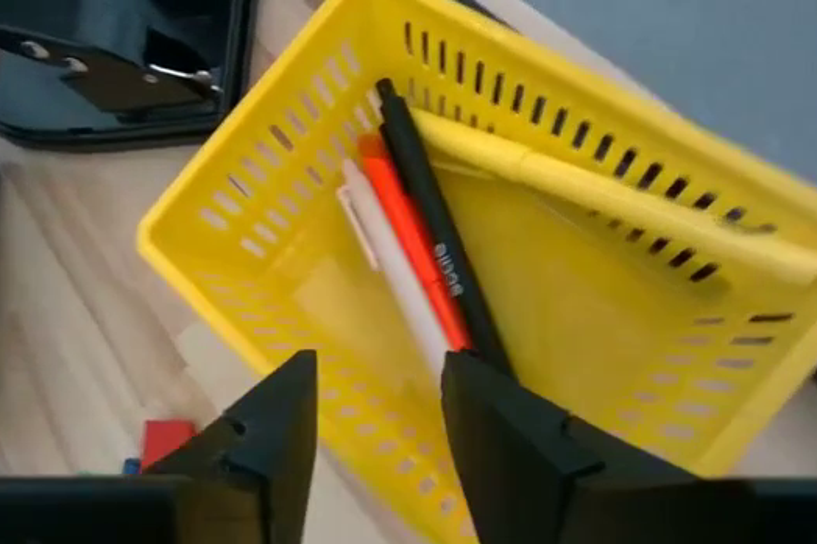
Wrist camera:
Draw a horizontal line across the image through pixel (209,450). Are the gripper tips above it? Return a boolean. True.
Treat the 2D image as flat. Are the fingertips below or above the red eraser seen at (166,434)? Above.
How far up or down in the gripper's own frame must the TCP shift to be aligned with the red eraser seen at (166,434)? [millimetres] Down by 68 millimetres.
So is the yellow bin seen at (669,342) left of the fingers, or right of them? Right.
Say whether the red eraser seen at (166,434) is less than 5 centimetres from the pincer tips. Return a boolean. False
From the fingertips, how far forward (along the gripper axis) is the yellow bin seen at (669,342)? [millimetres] 40 millimetres.
